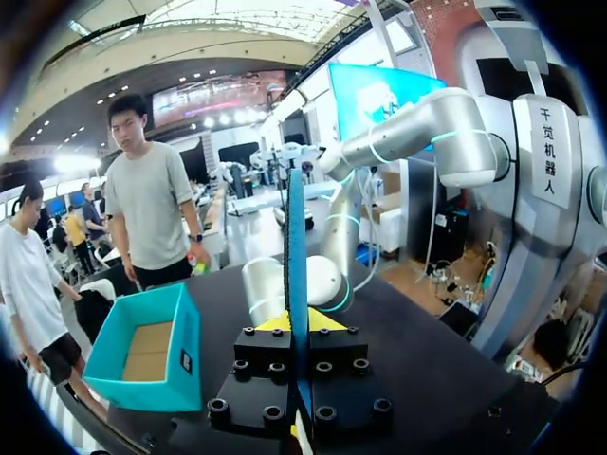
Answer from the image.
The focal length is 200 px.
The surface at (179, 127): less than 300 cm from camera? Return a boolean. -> false
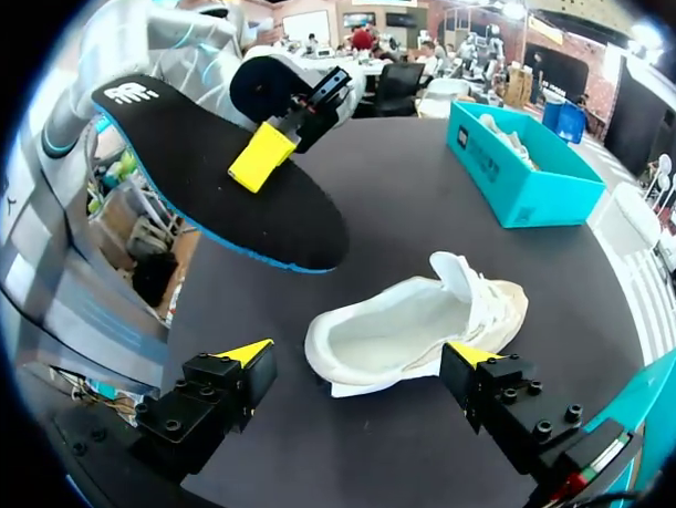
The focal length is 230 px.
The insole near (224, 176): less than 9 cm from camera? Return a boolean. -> false
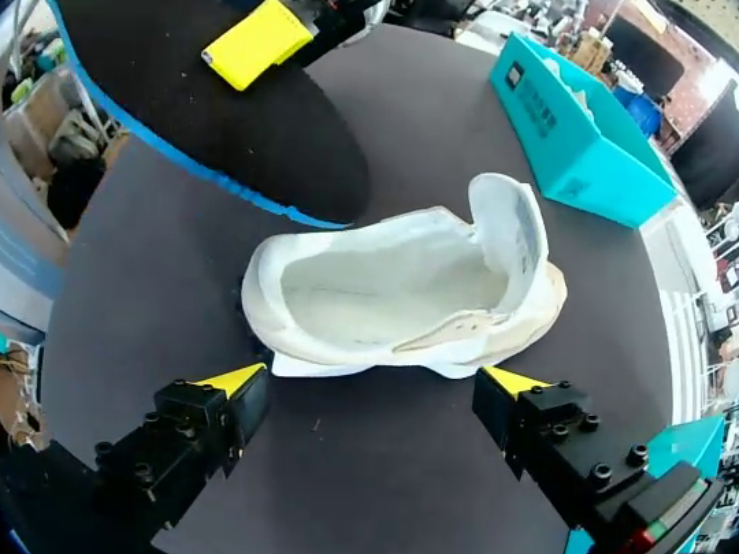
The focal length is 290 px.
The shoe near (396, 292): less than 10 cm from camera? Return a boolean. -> false
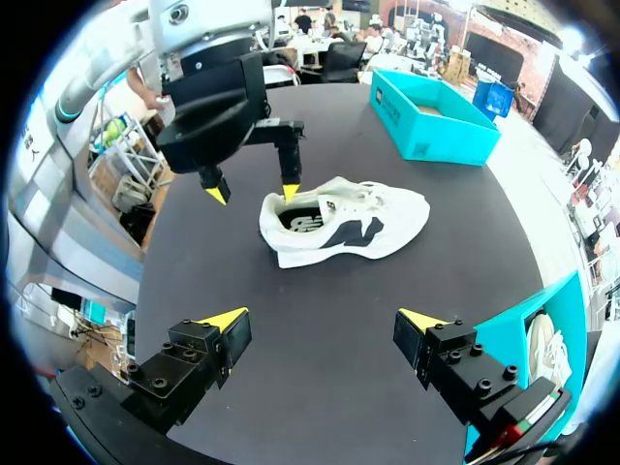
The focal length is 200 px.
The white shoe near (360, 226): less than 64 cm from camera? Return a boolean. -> true
